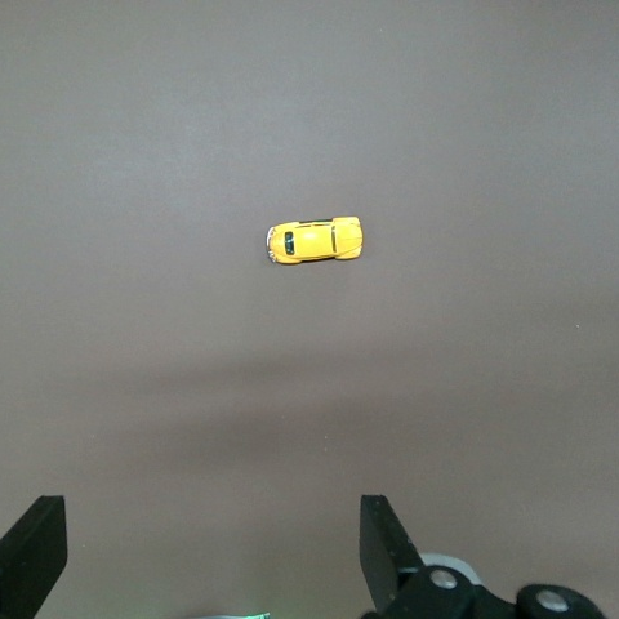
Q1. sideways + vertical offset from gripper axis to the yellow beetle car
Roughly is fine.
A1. 94 millimeters to the right and 112 millimeters up in the tool frame.

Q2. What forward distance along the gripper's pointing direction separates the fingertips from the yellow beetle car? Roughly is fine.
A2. 407 millimeters along the approach axis.

